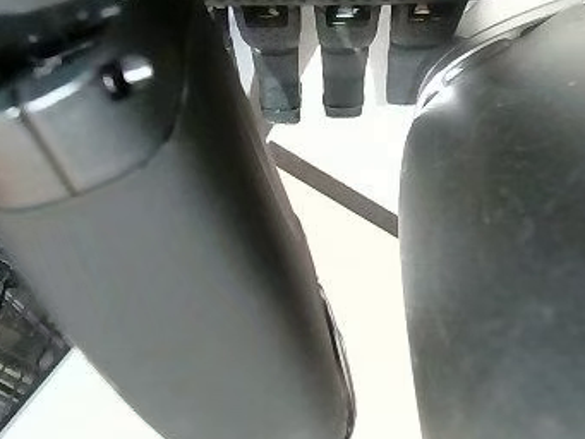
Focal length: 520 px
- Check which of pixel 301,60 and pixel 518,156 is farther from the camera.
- Pixel 301,60.
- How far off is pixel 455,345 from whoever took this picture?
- Roughly 2.7 inches.
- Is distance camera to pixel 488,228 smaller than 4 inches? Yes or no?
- Yes.
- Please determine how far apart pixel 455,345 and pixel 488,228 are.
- Roughly 0.7 inches.
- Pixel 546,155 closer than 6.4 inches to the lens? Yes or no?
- Yes.
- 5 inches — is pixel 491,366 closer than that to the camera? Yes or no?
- Yes.
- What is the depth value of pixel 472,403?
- Roughly 2.5 inches.
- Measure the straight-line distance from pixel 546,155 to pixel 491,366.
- Roughly 1.3 inches.
